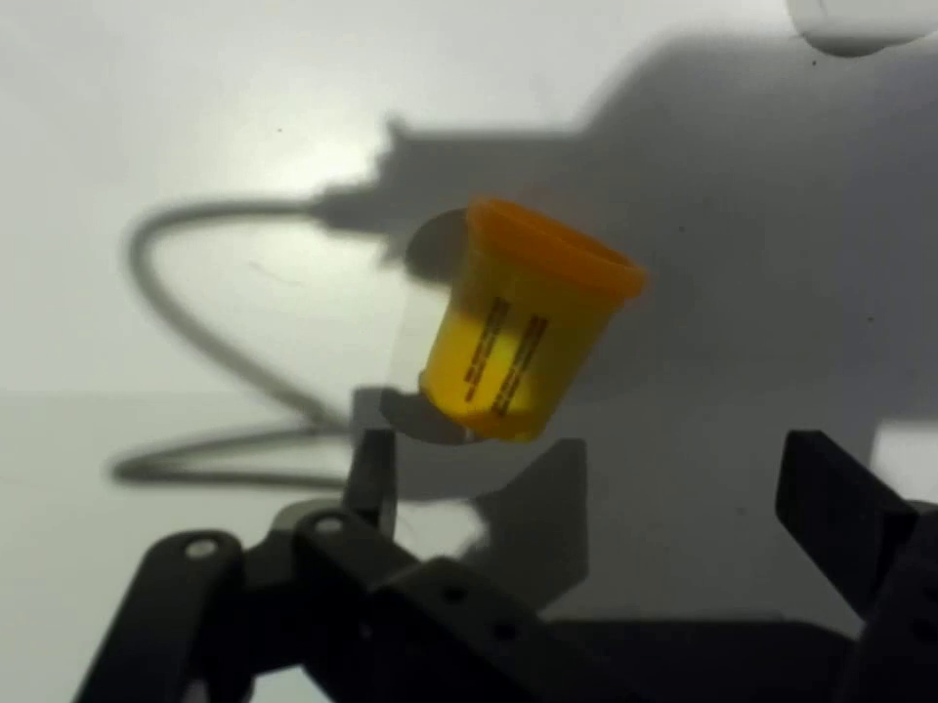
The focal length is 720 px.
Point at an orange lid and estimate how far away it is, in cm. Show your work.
Location: (511, 227)
Endpoints: (467, 212), (643, 283)
Apparent span = √((643 - 467)² + (283 - 212)²) = 190 px
True span ≈ 4.9 cm
Depth = focal length · true span / apparent span = 720 · 4.9 / 190 = 18.6 cm
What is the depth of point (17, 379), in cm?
22.3
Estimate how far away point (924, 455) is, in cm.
23.6
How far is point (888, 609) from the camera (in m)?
0.089
